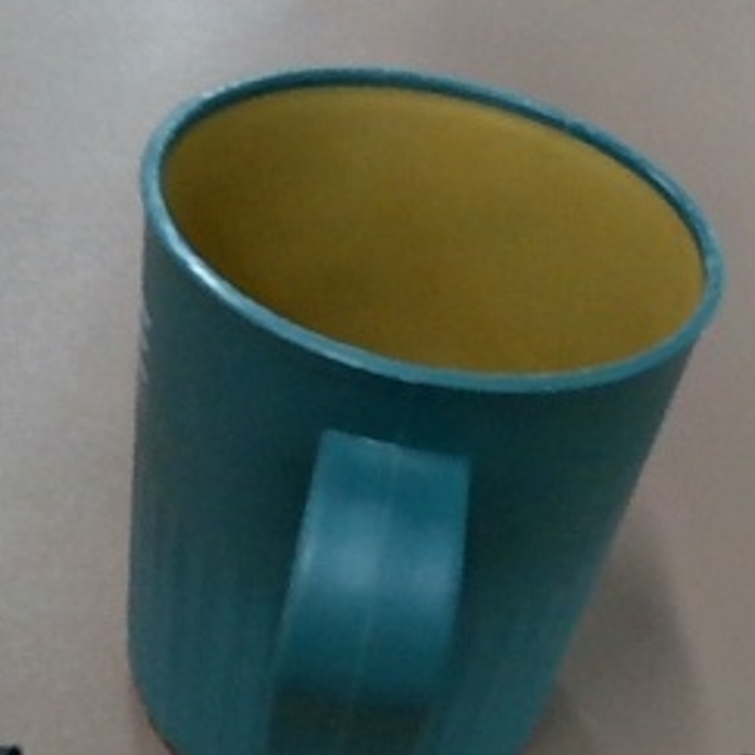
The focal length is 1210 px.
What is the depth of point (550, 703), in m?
0.218
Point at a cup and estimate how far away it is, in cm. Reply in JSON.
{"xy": [428, 307], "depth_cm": 21.9}
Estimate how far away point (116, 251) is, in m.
0.307
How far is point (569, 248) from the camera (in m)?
0.202
